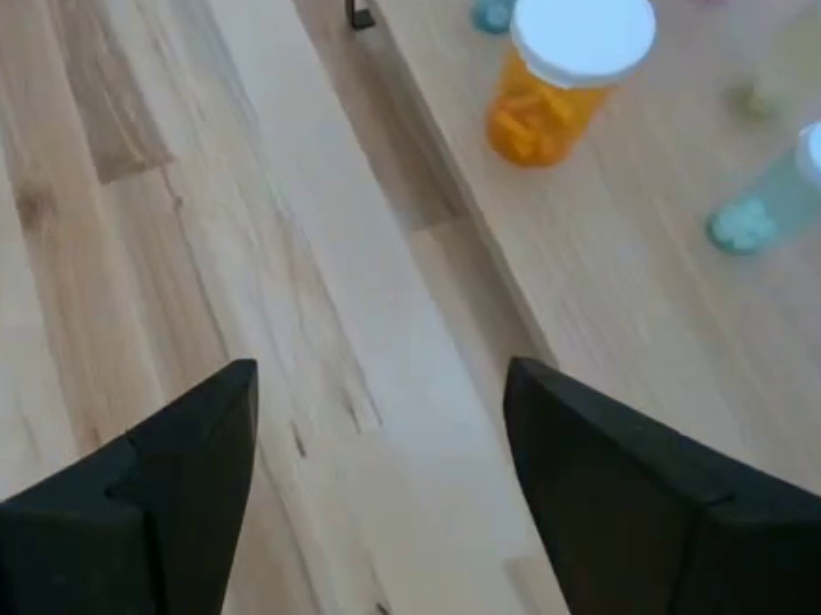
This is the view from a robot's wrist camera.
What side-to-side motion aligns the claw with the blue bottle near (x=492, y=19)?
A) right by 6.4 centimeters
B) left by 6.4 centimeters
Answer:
A
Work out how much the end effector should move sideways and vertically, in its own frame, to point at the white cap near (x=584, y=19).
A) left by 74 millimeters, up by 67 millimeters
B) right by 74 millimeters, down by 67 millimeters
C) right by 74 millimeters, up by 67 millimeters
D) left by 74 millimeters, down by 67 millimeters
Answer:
C
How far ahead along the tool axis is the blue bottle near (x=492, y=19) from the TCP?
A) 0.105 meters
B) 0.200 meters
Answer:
B
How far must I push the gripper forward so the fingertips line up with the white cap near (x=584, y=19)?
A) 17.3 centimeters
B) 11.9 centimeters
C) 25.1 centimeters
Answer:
B
